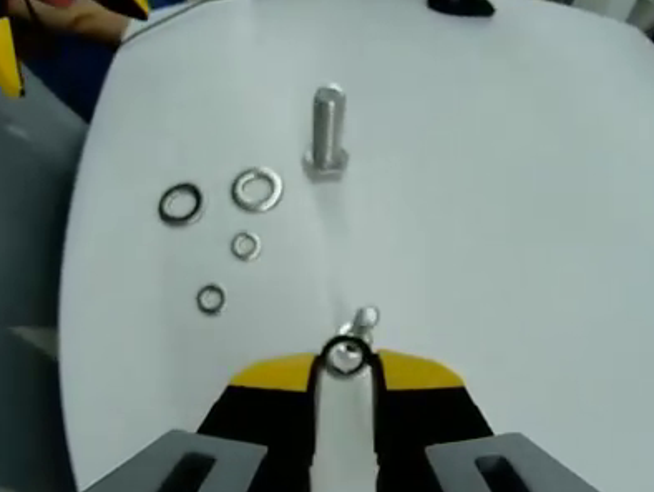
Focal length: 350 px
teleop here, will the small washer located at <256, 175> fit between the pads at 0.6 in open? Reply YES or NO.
NO.
